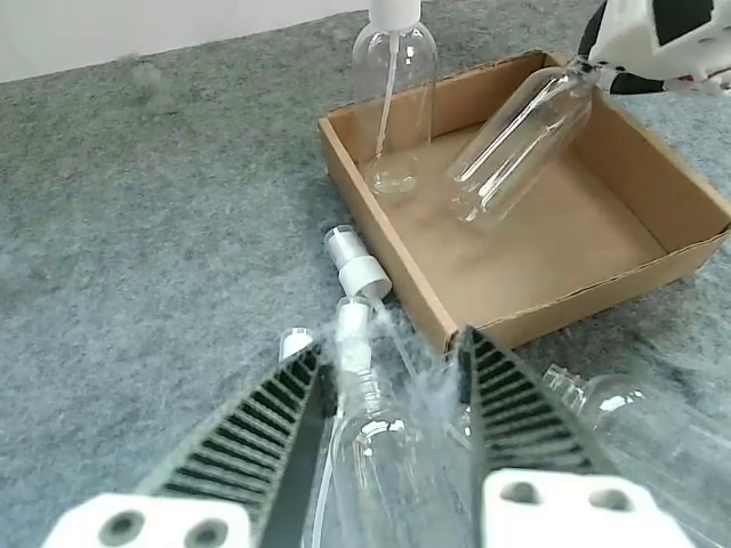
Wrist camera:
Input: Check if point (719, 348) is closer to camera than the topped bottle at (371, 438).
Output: No
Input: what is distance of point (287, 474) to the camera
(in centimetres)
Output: 9.3 cm
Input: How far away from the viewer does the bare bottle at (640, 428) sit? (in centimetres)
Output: 22.3 cm
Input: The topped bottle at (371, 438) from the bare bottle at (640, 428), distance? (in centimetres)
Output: 11.7 cm
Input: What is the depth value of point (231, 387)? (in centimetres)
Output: 23.9 cm
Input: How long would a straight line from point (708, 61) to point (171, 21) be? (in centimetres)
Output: 34.4 cm
